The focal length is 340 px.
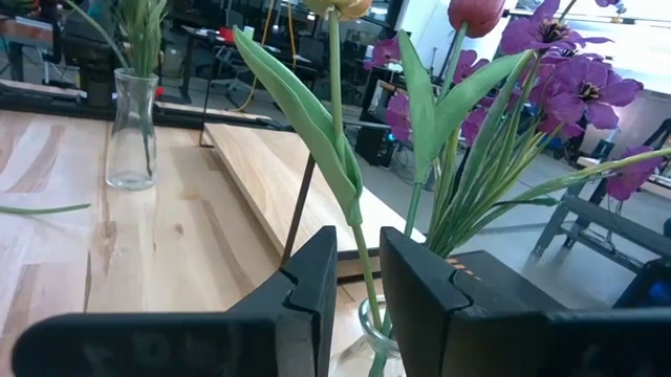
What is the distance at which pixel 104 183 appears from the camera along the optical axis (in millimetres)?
429

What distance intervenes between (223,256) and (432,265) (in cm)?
32.6

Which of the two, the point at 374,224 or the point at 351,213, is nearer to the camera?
the point at 351,213

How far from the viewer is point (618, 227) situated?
202.6 centimetres

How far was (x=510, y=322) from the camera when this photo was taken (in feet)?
0.136

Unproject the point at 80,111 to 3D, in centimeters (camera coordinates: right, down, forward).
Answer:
(-44.8, -13.1, 59.5)

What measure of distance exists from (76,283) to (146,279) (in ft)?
0.169

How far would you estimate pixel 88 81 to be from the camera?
591 mm

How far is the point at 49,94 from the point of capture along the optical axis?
1.988 ft

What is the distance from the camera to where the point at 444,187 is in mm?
190

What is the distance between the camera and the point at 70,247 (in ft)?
1.024

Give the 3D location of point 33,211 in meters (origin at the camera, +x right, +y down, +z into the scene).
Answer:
(-0.308, 0.026, 0.345)

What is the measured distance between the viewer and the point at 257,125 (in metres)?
0.788

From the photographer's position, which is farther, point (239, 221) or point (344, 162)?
point (239, 221)

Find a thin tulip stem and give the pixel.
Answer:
(336, 89)

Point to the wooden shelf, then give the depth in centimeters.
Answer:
[274,169], 51.2 centimeters

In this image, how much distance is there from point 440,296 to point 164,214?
40.9 cm

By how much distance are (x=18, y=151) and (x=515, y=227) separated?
331.8 cm

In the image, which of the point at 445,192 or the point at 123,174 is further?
the point at 123,174
